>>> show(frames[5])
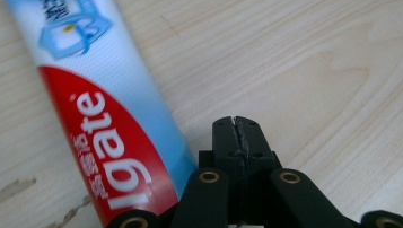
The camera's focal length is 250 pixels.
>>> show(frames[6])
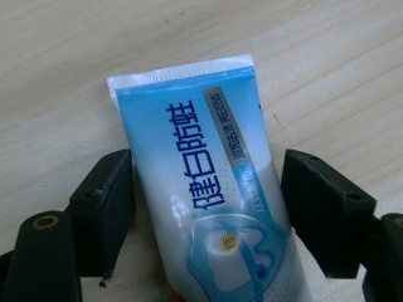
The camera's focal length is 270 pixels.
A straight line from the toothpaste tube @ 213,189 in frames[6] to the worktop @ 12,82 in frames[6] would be 0.100 m long.
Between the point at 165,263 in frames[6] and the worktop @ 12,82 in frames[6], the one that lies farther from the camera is the worktop @ 12,82 in frames[6].
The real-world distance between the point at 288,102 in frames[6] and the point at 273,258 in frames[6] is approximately 0.066 m.
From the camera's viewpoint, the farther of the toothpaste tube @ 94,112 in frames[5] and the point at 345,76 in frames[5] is the point at 345,76 in frames[5].
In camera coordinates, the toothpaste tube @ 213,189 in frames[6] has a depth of 0.095 m.
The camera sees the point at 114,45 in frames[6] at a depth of 0.121 m.
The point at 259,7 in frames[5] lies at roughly 0.156 m from the camera.
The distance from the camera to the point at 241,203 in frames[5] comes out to 0.079 m.
